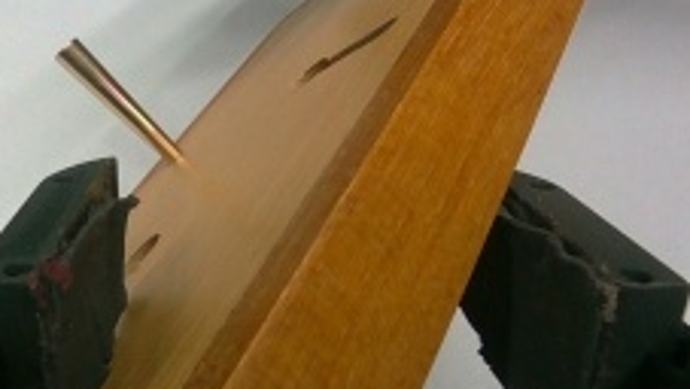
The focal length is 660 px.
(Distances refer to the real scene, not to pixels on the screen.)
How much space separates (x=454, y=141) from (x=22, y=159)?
0.579 ft

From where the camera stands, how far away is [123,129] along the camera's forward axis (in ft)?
0.725

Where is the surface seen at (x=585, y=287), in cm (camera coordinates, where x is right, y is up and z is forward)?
(2.6, -1.0, 7.8)

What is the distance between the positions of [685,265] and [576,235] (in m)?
0.115

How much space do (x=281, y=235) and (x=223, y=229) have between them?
20 millimetres

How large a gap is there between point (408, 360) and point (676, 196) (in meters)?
0.151

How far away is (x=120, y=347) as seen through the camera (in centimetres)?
9.0

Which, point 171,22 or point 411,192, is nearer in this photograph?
point 411,192

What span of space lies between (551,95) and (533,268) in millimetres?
152

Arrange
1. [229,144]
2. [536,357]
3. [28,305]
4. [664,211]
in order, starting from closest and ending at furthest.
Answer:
[28,305]
[536,357]
[229,144]
[664,211]

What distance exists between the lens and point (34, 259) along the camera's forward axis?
0.068m

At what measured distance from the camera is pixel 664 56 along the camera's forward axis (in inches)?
9.41

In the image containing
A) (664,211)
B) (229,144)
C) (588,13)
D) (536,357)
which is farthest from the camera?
(588,13)

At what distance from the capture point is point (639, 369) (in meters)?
0.078

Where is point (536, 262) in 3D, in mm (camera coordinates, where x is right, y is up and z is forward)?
(23, -8, 86)

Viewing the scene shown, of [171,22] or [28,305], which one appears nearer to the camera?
[28,305]

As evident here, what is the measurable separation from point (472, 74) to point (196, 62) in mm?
174

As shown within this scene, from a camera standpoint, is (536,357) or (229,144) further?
(229,144)

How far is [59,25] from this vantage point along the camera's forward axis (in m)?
0.263

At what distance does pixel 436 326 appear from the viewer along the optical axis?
3.02 inches

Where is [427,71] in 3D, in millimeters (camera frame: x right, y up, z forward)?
(10, 16, 86)

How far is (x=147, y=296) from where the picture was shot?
0.330 feet

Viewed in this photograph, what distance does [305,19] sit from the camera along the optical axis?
21.6cm
